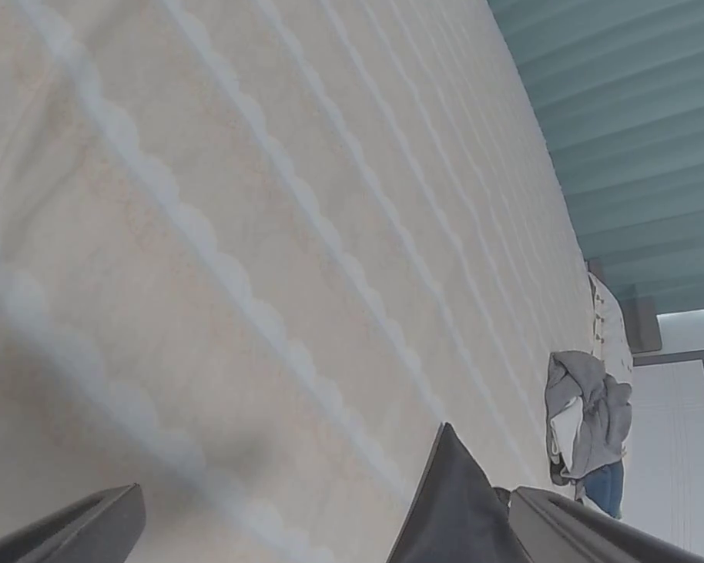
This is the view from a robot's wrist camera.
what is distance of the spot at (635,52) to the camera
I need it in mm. 1146 mm.
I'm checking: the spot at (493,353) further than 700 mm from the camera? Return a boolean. false
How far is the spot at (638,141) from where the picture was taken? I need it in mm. It's about 1318 mm away.
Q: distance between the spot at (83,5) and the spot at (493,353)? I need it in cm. Around 45.6 cm.
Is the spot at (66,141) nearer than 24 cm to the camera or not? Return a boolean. true
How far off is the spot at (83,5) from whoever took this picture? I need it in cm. About 13.8 cm from the camera.
